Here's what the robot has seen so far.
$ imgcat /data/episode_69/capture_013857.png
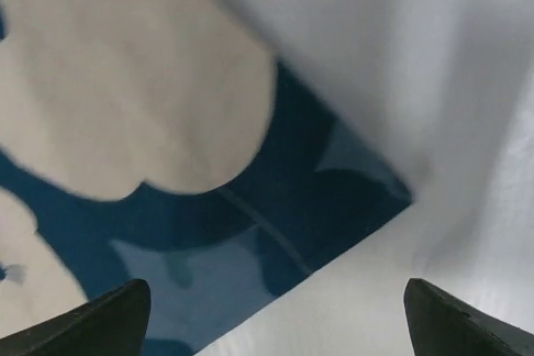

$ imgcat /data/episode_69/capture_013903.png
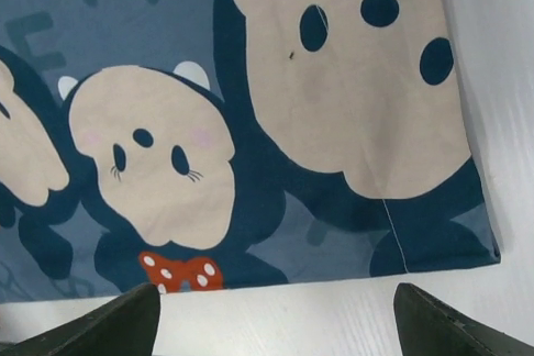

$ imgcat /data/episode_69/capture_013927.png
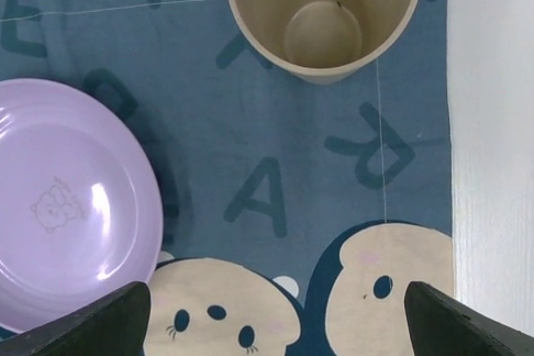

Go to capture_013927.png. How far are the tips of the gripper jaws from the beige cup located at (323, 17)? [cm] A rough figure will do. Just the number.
24
